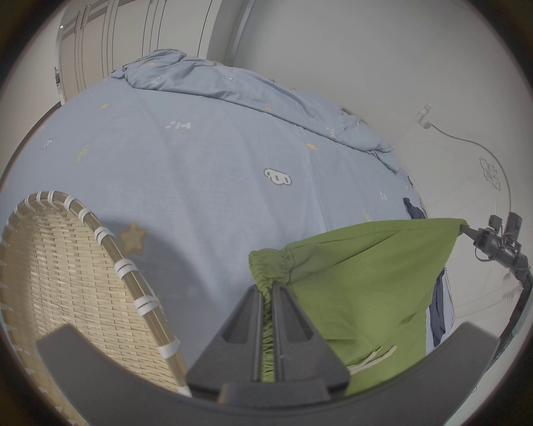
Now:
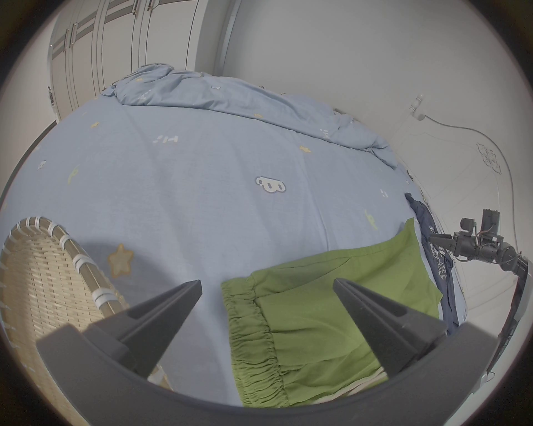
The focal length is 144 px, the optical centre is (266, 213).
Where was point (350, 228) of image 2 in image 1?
[348, 224]
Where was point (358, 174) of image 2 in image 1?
[360, 175]
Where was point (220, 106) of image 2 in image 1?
[231, 97]
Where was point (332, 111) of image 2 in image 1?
[340, 111]
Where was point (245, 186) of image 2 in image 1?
[254, 177]
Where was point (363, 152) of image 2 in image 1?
[366, 154]
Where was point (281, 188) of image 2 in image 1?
[288, 181]
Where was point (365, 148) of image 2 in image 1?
[368, 150]
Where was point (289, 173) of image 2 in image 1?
[295, 167]
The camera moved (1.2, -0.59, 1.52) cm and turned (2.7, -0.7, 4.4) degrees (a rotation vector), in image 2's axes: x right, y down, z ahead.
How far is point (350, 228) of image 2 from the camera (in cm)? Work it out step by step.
Same point in image 1: (348, 224)
Lens distortion: too large to triangulate
Depth by eye ≈ 23.9 cm
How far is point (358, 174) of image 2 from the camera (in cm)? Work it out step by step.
Same point in image 1: (360, 175)
Lens distortion: too large to triangulate
Depth by eye ≈ 38.7 cm
